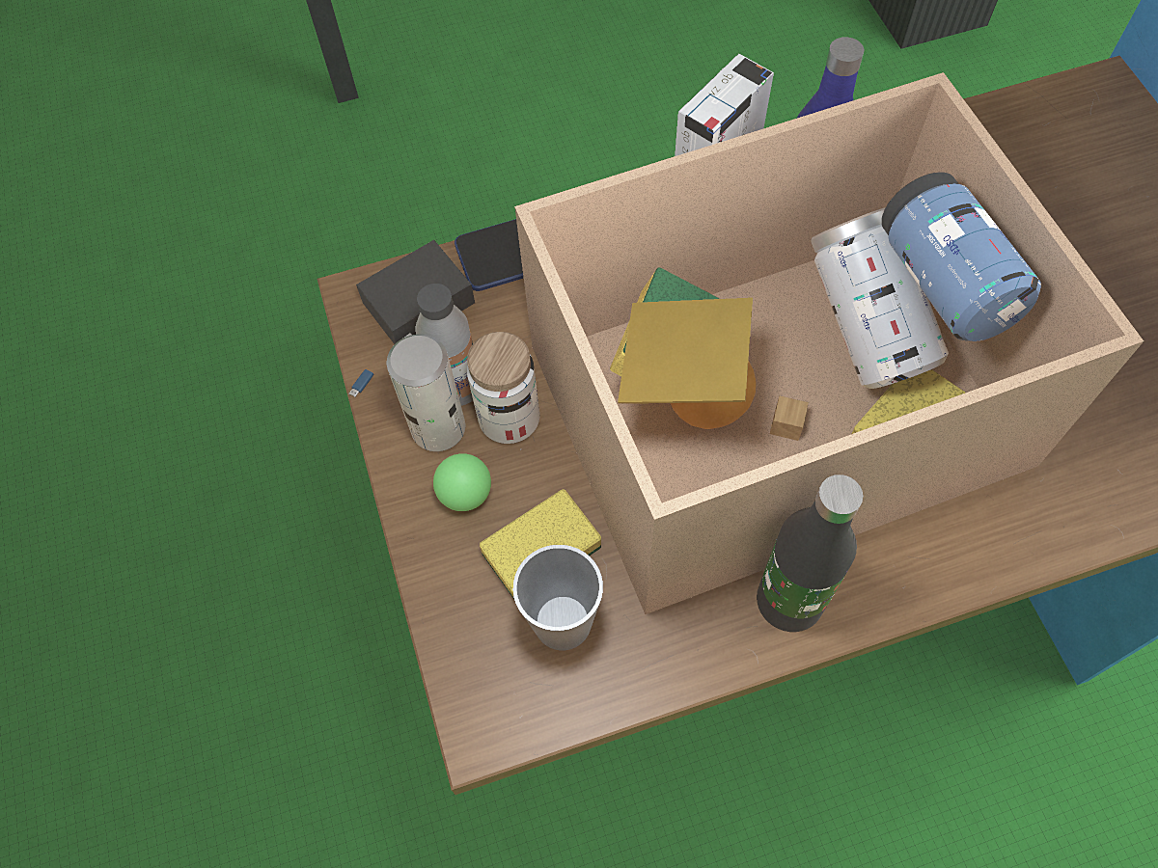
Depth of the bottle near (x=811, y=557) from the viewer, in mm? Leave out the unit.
786

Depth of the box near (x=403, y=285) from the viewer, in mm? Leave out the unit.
1060

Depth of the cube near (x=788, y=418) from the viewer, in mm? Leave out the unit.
984

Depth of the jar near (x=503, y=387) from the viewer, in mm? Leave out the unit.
916

